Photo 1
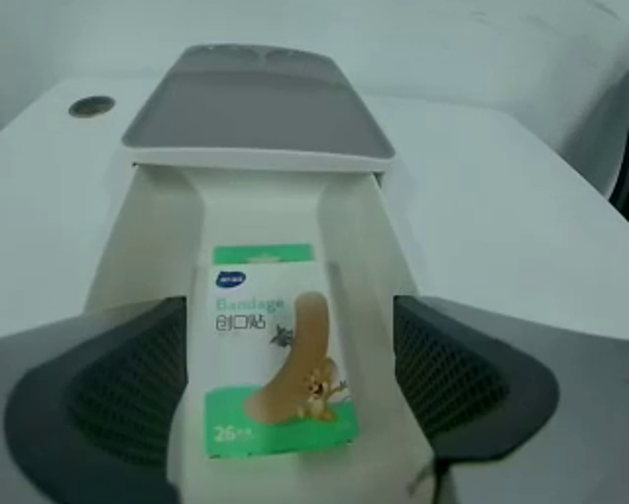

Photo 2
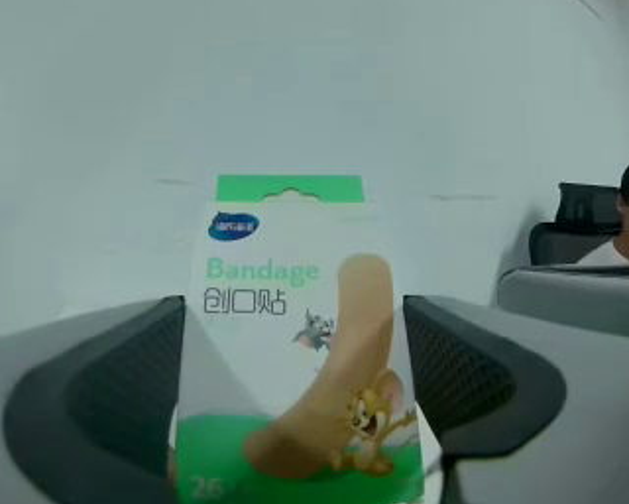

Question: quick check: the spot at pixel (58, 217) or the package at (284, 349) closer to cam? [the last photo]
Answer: The package at (284, 349).

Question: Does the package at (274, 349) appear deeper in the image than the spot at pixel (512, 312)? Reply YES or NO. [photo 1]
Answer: NO.

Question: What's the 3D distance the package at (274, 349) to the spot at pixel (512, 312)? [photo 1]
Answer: Around 21 centimeters.

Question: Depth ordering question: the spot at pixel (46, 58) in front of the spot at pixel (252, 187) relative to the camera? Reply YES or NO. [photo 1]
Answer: NO.

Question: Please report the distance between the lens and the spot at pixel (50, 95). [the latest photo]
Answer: Around 44 centimeters.

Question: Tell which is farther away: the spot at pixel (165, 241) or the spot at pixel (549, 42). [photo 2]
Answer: The spot at pixel (549, 42).

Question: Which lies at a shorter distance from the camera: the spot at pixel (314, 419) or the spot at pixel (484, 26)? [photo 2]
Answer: The spot at pixel (314, 419).

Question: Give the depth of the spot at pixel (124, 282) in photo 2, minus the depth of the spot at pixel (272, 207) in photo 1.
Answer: 37 centimeters.

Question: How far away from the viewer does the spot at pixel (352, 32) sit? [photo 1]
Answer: Around 40 centimeters.

